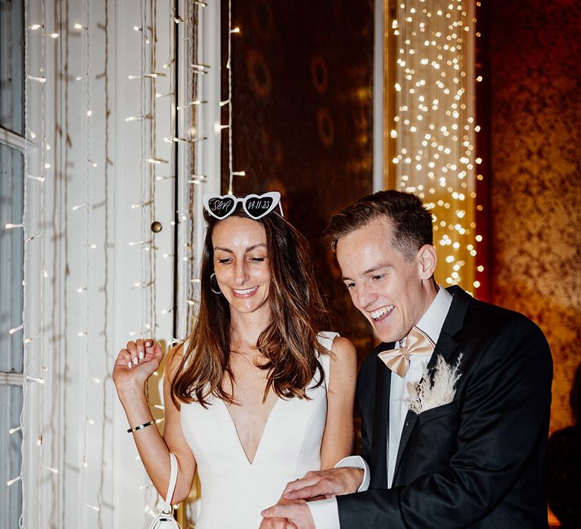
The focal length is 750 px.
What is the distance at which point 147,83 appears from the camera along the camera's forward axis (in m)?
2.97

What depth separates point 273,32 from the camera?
3.69 m

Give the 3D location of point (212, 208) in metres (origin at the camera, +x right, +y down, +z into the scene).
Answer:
(-0.28, -0.20, 2.73)

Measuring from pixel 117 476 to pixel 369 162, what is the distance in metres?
2.66

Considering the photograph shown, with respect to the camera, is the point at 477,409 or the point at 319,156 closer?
the point at 477,409

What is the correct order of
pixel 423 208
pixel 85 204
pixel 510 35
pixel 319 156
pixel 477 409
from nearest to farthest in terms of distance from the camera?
pixel 477 409 → pixel 423 208 → pixel 85 204 → pixel 319 156 → pixel 510 35

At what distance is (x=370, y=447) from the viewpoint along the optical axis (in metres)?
2.30

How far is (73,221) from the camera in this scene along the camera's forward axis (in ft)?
9.42

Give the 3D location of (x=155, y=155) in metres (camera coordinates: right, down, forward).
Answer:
(-0.54, -0.44, 2.99)

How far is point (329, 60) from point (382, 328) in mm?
2445

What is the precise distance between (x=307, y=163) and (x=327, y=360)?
1543mm

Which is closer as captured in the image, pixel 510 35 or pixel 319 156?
pixel 319 156

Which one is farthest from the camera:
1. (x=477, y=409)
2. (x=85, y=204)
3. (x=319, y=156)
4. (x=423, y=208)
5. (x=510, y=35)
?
(x=510, y=35)

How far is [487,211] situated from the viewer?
5262 millimetres

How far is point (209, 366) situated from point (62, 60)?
130 cm

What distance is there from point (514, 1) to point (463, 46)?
0.54m

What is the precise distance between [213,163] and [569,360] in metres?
3.04

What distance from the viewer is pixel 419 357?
2205 mm

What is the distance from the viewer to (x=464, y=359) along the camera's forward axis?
2.00m

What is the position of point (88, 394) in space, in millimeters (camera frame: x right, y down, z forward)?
(-773, 496, 2861)

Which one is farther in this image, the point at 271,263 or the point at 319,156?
the point at 319,156

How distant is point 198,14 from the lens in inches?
122

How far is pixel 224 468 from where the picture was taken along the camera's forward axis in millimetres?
2605
